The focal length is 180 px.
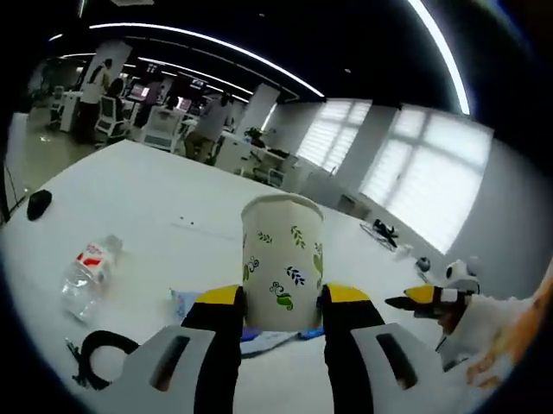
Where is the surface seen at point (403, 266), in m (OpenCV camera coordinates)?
(0.806, 0.400, 0.975)

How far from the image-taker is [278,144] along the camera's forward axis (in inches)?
224.33

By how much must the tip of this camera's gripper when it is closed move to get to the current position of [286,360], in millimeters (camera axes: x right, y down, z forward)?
(8, 199, 91)

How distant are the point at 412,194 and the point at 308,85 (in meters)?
3.28

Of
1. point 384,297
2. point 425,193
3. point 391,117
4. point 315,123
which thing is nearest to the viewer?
point 384,297

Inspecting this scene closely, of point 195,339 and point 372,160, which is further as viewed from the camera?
point 372,160

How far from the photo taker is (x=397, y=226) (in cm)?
208.2

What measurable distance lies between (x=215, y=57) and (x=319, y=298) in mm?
5654

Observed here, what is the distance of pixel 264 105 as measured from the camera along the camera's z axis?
17.543ft

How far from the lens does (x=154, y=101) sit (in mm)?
2218

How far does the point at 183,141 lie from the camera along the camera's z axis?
242.2 cm

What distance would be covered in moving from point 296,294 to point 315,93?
536.0cm

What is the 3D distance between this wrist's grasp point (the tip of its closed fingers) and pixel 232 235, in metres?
0.38

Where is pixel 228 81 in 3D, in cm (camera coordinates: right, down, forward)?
(-160.0, -368.1, 431.0)

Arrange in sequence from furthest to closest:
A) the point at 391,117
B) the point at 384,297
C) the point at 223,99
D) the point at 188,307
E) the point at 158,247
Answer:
the point at 391,117 → the point at 223,99 → the point at 384,297 → the point at 158,247 → the point at 188,307

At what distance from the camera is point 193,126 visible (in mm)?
2382

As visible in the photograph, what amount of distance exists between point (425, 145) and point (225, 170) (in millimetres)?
3274

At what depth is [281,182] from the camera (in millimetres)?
3161

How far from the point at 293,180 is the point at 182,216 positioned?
2953 millimetres

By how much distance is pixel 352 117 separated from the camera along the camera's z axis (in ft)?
10.90

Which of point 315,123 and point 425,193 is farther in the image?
point 315,123

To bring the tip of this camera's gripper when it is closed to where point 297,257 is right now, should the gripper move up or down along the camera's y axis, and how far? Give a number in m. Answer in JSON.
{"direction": "up", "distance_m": 0.023}

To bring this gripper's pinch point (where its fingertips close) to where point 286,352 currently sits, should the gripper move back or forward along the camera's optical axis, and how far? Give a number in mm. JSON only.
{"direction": "forward", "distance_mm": 108}

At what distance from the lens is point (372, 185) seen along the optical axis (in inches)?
103.22

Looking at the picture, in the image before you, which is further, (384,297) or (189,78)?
(189,78)

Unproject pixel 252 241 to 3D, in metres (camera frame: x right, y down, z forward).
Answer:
(-0.017, 0.020, 0.103)

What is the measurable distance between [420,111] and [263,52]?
11.315 ft
